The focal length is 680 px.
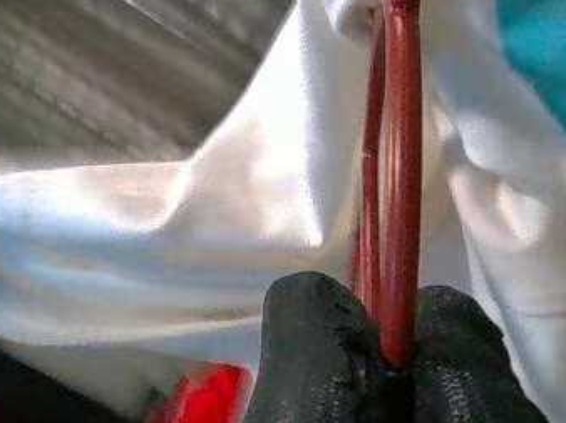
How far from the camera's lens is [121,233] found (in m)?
0.212

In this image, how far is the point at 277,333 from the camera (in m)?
0.076

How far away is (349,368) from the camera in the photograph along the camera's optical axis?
0.219 feet

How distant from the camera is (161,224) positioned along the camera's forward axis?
0.206 metres

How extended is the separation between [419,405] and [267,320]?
0.022 m

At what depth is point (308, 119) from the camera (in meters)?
0.178

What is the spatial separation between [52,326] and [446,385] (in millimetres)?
203

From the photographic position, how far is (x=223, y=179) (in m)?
0.203

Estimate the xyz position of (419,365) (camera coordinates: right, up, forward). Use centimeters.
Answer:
(1.5, -1.7, 7.3)

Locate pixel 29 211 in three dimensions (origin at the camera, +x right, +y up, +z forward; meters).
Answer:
(-0.080, 0.000, 0.220)

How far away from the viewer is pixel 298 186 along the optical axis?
189 mm

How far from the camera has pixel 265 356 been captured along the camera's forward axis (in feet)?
0.242

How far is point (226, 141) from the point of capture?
20.6 cm

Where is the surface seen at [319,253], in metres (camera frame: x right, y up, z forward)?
(0.010, -0.012, 0.187)
